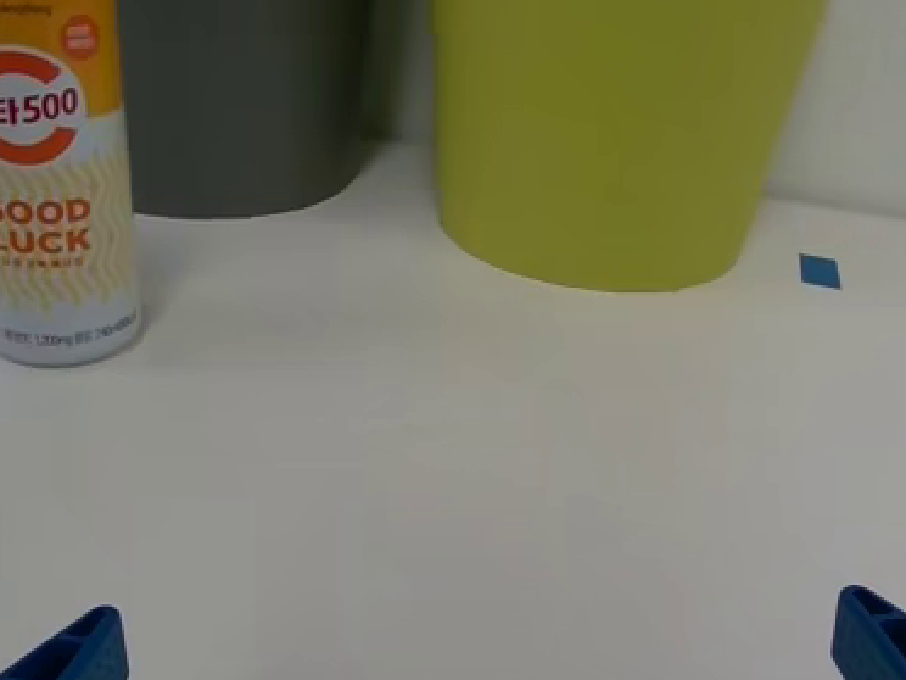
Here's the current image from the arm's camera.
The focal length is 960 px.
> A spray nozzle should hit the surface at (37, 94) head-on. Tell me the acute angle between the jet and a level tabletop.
2 degrees
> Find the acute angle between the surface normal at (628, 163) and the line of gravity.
87 degrees
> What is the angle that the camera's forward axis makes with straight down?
61 degrees
